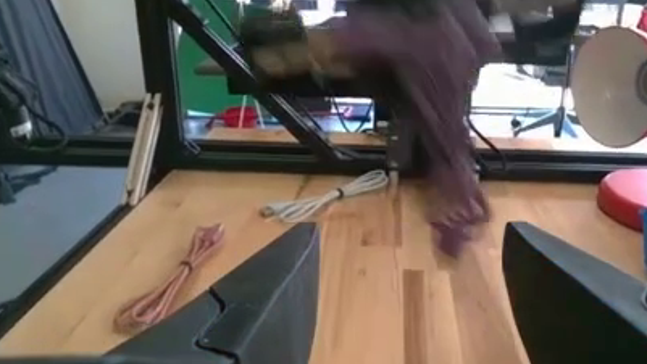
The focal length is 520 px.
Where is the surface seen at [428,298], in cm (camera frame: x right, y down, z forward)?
(9.5, 10.4, 46.6)

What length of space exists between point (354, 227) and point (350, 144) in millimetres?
209

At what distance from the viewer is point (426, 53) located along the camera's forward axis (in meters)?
0.24

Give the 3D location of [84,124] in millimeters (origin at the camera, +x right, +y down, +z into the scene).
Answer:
(-1503, -369, 3430)

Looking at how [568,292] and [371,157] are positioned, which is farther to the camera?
[371,157]

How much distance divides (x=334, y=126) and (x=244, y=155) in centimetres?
20.9

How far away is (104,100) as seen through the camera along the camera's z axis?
3568mm

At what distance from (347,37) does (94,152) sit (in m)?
0.63

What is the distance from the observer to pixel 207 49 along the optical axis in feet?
2.23

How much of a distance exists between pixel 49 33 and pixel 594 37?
3.27 m

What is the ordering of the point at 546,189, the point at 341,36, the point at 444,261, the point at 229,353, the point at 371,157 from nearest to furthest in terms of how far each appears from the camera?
1. the point at 229,353
2. the point at 341,36
3. the point at 444,261
4. the point at 546,189
5. the point at 371,157

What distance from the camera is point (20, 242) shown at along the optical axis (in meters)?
2.28

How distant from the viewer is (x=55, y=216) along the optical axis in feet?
8.14

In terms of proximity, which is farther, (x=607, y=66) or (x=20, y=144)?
(x=20, y=144)

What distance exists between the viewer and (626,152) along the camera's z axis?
0.70m

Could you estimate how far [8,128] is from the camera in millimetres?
764

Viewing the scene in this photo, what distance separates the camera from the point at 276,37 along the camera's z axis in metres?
0.26

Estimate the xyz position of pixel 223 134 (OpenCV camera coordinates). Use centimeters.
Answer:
(-16.1, -7.9, 87.1)

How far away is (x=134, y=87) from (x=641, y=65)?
3.44 m

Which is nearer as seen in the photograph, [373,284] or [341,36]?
[341,36]

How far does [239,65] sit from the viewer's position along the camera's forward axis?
2.249ft

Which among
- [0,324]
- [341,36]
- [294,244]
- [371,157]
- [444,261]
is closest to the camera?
[294,244]
